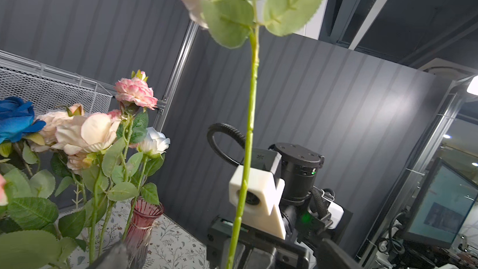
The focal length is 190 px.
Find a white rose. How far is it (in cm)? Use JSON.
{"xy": [86, 134], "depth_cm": 26.4}
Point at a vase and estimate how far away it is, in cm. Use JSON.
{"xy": [147, 211], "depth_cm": 58.5}
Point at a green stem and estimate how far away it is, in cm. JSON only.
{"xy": [249, 150], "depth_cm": 13.6}
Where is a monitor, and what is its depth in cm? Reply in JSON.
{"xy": [448, 193], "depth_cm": 56.4}
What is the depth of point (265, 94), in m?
0.824
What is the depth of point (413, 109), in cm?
65.6
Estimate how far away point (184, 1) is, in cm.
13.1
